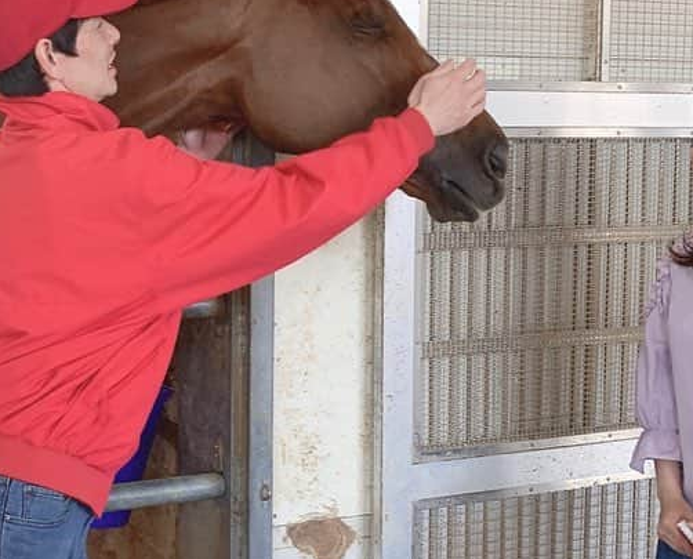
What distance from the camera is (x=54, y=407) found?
127cm

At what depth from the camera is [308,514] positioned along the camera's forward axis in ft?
6.68

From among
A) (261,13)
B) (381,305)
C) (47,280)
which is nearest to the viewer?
(47,280)

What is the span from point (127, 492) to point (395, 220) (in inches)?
24.2

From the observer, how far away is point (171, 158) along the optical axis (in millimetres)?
1269

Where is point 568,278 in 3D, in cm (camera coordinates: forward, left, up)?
(219, -41, 0)

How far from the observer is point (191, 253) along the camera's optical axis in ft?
4.19

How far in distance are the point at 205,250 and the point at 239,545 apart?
0.84 meters

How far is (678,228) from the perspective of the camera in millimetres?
2289

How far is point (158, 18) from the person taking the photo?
1679 millimetres

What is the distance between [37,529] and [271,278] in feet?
2.36

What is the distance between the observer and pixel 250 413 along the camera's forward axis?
1939 mm

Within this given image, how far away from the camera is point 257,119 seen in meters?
1.72

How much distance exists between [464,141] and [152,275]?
586 mm

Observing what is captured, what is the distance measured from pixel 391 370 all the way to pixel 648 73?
752 millimetres

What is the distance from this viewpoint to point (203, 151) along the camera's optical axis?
6.02 feet

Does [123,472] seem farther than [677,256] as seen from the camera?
Yes

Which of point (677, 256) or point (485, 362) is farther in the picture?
point (485, 362)

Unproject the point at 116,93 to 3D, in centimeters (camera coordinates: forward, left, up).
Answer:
(171, 34, 27)

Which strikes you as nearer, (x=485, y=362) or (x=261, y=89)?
(x=261, y=89)

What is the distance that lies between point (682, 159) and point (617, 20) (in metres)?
0.30

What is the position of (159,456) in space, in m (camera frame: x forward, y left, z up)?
(2.43, 0.38, -0.36)

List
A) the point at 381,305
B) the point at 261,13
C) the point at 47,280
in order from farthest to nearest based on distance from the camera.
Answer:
the point at 381,305 → the point at 261,13 → the point at 47,280
